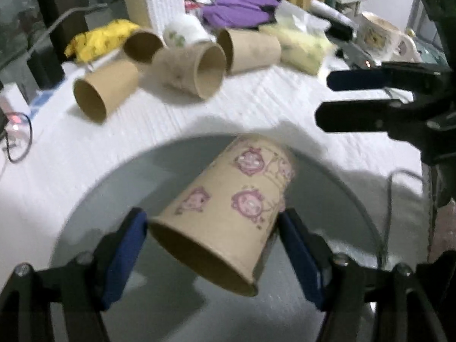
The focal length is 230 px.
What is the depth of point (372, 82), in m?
0.155
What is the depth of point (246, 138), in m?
0.142
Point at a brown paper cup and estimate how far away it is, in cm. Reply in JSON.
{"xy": [217, 227], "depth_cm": 9.2}
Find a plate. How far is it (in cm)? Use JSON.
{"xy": [186, 339], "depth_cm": 13.2}
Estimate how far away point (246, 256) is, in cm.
9.0
